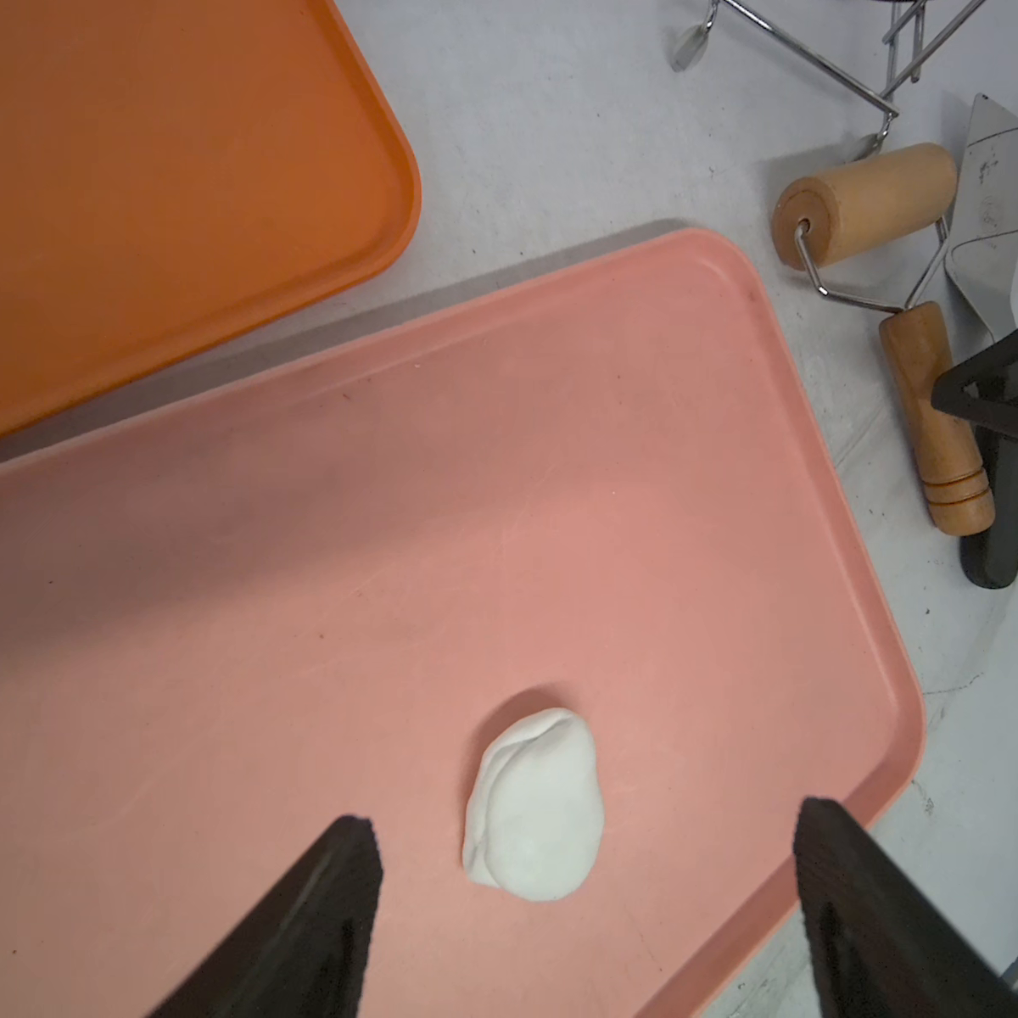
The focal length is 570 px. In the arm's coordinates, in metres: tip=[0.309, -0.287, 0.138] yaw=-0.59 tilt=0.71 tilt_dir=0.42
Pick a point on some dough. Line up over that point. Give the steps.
Dough: at (535, 814)
Going straight down, the gripper lands at: (406, 694)
Error right in the picture: about 0.043 m
Error up in the picture: about -0.040 m
Picture right, in the arm's axes = (cos(yaw), sin(yaw)) = (cos(-0.59), sin(-0.59)) = (0.831, -0.556)
Picture up, in the arm's axes = (-sin(yaw), cos(yaw)) = (0.556, 0.831)
Move = error right * picture right + error up * picture up = 0.043 * (0.831, -0.556) + (-0.040) * (0.556, 0.831) = (0.013, -0.057) m
New position = tip + move = (0.309, -0.287) + (0.013, -0.057) = (0.322, -0.344) m
Distance to move = sqrt(0.013^2 + (-0.057)^2) = 0.058 m
Lined up already (within 0.02 m)? 0.058 >= 0.02, so no
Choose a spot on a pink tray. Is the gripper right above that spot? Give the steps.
Pink tray: at (71, 680)
Going straight down, the gripper lands at: (406, 694)
Error right in the picture: about -0.098 m
Error up in the picture: about 0.011 m
Picture right, in the arm's axes = (cos(yaw), sin(yaw)) = (cos(-0.59), sin(-0.59)) = (0.831, -0.556)
Picture up, in the arm's axes = (-sin(yaw), cos(yaw)) = (0.556, 0.831)
Move = error right * picture right + error up * picture up = -0.098 * (0.831, -0.556) + 0.011 * (0.556, 0.831) = (-0.075, 0.064) m
New position = tip + move = (0.309, -0.287) + (-0.075, 0.064) = (0.234, -0.223) m
Distance to move = sqrt((-0.075)^2 + 0.064^2) = 0.099 m
Lined up (within 0.02 m)? 0.099 >= 0.02, so no
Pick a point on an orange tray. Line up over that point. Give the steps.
Orange tray: at (100, 181)
Going straight down, the gripper lands at: (406, 694)
Error right in the picture: about -0.100 m
Error up in the picture: about 0.156 m
Picture right, in the arm's axes = (cos(yaw), sin(yaw)) = (cos(-0.59), sin(-0.59)) = (0.831, -0.556)
Picture up, in the arm's axes = (-sin(yaw), cos(yaw)) = (0.556, 0.831)
Move = error right * picture right + error up * picture up = -0.100 * (0.831, -0.556) + 0.156 * (0.556, 0.831) = (0.004, 0.185) m
New position = tip + move = (0.309, -0.287) + (0.004, 0.185) = (0.313, -0.102) m
Distance to move = sqrt(0.004^2 + 0.185^2) = 0.185 m
Lined up already (within 0.02 m)? 0.185 >= 0.02, so no
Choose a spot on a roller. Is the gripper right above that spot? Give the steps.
Roller: at (875, 199)
Going straight down, the gripper lands at: (406, 694)
Error right in the picture: about 0.202 m
Error up in the picture: about 0.201 m
Picture right, in the arm's axes = (cos(yaw), sin(yaw)) = (cos(-0.59), sin(-0.59)) = (0.831, -0.556)
Picture up, in the arm's axes = (-sin(yaw), cos(yaw)) = (0.556, 0.831)
Move = error right * picture right + error up * picture up = 0.202 * (0.831, -0.556) + 0.201 * (0.556, 0.831) = (0.280, 0.055) m
New position = tip + move = (0.309, -0.287) + (0.280, 0.055) = (0.589, -0.232) m
Distance to move = sqrt(0.280^2 + 0.055^2) = 0.285 m
Lined up (within 0.02 m)? 0.285 >= 0.02, so no
